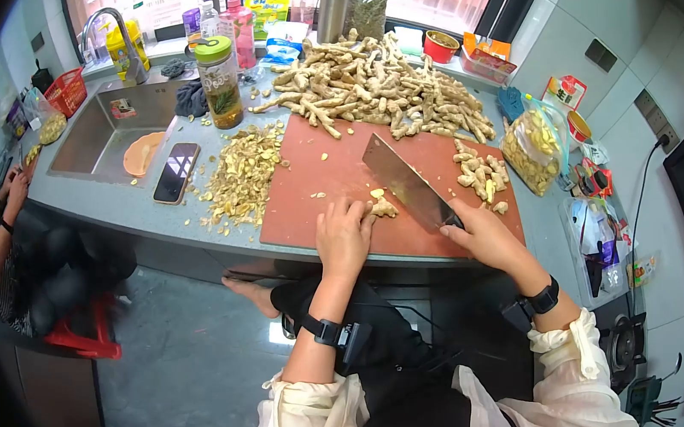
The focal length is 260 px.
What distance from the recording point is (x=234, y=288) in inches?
32.73

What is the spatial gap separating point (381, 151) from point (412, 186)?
0.075 meters

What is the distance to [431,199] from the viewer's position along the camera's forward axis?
0.384m

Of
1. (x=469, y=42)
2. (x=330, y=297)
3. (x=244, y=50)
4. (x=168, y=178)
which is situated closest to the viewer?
(x=330, y=297)

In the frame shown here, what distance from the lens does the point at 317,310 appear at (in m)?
0.361

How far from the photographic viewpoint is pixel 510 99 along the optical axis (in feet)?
2.306

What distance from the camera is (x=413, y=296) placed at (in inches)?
47.95

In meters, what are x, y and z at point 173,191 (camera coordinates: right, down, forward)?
(-0.344, -0.039, 0.449)

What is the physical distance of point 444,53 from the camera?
0.662 m

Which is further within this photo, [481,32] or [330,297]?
[481,32]

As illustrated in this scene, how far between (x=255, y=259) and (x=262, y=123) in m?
0.448

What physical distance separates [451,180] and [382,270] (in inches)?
35.88

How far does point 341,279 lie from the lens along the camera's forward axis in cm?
37.8

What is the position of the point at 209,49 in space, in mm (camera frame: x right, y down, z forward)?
(-248, -288, 360)

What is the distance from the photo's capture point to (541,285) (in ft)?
0.885

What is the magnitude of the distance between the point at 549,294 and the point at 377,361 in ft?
1.182

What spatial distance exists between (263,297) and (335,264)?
537 mm

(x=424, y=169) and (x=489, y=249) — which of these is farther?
(x=424, y=169)

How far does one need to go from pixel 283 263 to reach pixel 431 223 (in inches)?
21.95

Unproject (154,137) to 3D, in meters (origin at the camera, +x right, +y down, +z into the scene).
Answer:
(-0.642, -0.240, 0.691)

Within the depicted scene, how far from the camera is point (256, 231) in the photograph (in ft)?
1.448

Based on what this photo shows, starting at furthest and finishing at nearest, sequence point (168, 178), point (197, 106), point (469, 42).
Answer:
point (469, 42) → point (197, 106) → point (168, 178)

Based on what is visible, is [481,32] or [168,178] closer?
[168,178]
